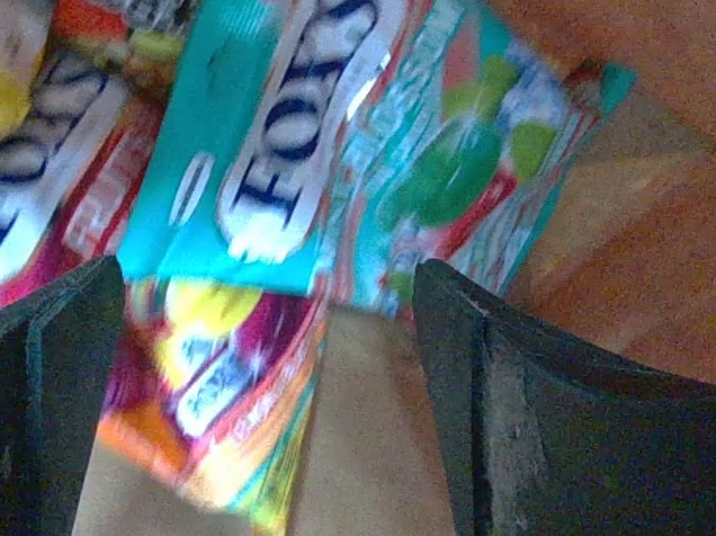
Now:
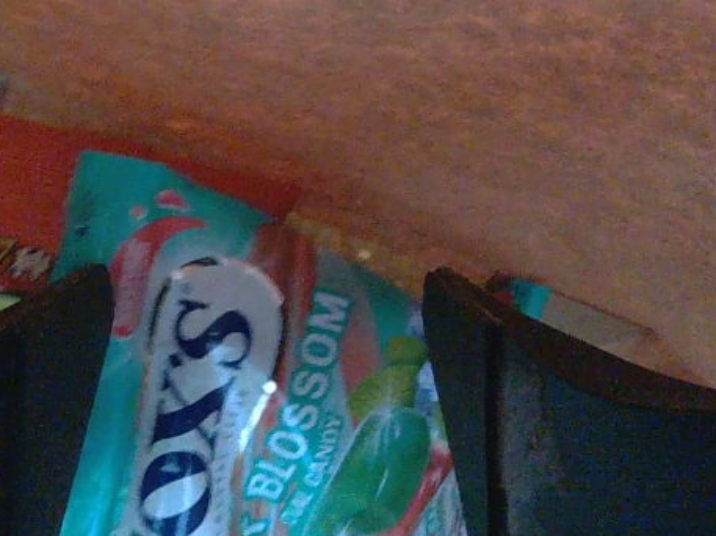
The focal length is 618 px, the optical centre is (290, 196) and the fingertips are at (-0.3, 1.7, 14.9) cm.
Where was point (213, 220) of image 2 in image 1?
out of view
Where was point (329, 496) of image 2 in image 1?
[408, 175]
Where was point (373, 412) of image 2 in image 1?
[459, 116]
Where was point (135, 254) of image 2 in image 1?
out of view
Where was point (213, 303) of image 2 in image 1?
out of view
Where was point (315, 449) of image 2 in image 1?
[408, 128]
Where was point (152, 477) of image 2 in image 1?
[278, 113]
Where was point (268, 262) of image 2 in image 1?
out of view
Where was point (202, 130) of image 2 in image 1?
out of view
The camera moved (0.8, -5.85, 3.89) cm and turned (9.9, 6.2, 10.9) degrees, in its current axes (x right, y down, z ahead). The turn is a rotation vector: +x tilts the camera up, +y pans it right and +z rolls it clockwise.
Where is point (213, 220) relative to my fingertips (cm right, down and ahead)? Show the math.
Same point in image 1: out of view, so can't triangulate
Depth: about 15.6 cm
Right of the camera = (x - centre x) * depth / focal length = (213 - 290) * 15.6 / 618 = -1.9 cm
Down from the camera = (y - centre y) * depth / focal length = (220 - 196) * 15.6 / 618 = 0.6 cm
Offset = (right, down, depth) - fingertips = (-1.9, 0.6, 15.6) - (-0.3, 1.7, 14.9) = (-1.6, -1.1, 0.7) cm
Between the fingers? maybe
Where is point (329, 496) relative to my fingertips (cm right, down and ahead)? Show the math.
Same point in image 1: (408, 175)
Lens distortion: small
With the camera's turn undone = (408, 175) rotated by (-9.9, -6.2, -10.9) degrees = (345, 266)
Disparity in y = 266 - 496 = -230 px
Pixels from centre = 266 - 196 = 70 px
Depth = (focal length * move down - pixels from centre * move ahead) / disparity = (618 * (-5.85) - 70 * 3.89) / (-230) = (-3615.3 - 272.3) / (-230) = -3887.6 / (-230) = 16.9 cm
Right of the camera = (x - centre x) * depth / focal length = (329 - 290) * 16.9 / 618 = 1.1 cm
Down from the camera = (y - centre y) * depth / focal length = (496 - 196) * 16.9 / 618 = 8.2 cm
Offset = (right, down, depth) - fingertips = (1.1, 8.2, 16.9) - (-0.3, 1.7, 14.9) = (1.4, 6.5, 2.0) cm
Between the fingers? no
